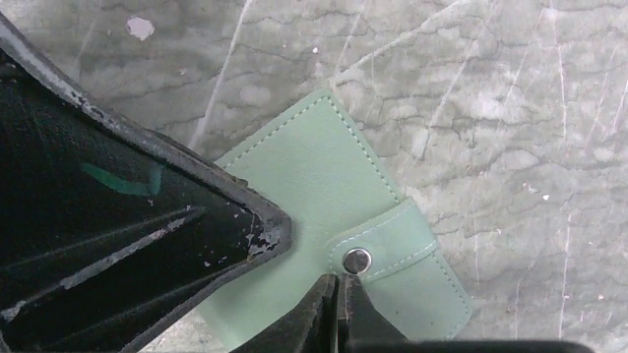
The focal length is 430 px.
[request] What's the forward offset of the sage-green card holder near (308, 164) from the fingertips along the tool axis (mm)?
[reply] About 33 millimetres.
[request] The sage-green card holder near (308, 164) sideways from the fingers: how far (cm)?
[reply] Left 1.1 centimetres.
